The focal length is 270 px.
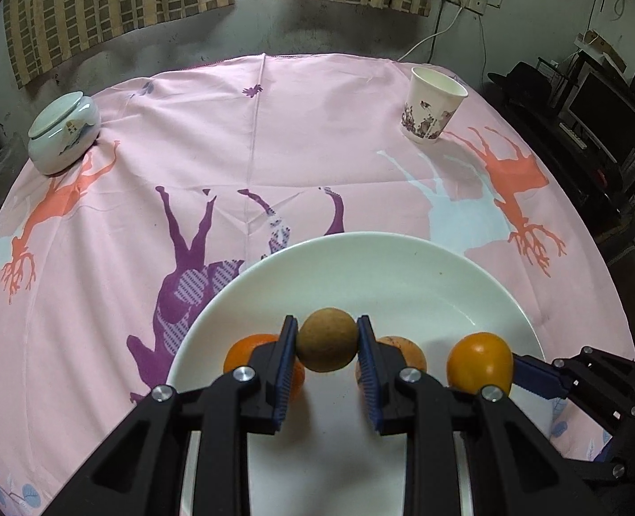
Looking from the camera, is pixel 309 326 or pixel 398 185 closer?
pixel 309 326

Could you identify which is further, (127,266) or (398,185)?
(398,185)

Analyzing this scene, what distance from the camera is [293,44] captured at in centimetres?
72.6

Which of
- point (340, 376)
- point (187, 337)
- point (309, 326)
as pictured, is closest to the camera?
point (309, 326)

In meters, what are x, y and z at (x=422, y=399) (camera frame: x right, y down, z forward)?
(0.029, 0.040, 0.066)

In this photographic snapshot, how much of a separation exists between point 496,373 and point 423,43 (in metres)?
1.084

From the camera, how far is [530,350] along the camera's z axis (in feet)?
0.484

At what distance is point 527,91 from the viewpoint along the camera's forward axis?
0.665m

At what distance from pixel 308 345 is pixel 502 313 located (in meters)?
0.151

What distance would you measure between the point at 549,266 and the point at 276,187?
0.302 meters

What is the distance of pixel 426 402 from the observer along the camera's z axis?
2.52 inches

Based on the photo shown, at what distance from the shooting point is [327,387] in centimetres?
15.6

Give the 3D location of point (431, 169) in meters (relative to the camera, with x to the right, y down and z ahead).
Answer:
(0.125, -0.096, 0.271)

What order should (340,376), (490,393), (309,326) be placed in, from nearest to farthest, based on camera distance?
(490,393)
(309,326)
(340,376)

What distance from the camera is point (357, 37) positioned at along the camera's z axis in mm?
721

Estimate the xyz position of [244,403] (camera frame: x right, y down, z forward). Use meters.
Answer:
(-0.022, 0.043, 0.070)

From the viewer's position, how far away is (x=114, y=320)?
160mm

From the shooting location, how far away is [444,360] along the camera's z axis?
0.165 metres

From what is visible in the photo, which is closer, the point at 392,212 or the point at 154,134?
the point at 392,212

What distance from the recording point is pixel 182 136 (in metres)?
0.279

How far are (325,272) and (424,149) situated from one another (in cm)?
21.3

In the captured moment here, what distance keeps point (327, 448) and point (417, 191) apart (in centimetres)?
23.4

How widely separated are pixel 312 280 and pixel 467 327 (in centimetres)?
11.9
